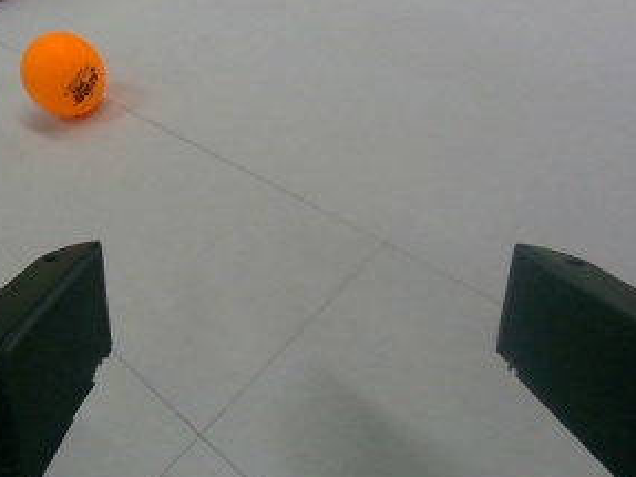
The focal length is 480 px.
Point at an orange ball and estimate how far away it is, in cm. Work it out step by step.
Pixel: (60, 63)
Endpoints: (36, 102), (90, 47)
Size in the image = sqrt((90 - 36)^2 + (102 - 47)^2) = 77 px
True size: about 3.8 cm
Distance from the camera = focal length * true size / size in the image = 480 * 3.8 / 77 = 23.7 cm
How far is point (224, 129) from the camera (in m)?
0.235
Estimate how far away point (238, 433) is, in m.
0.134
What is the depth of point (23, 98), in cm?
27.2
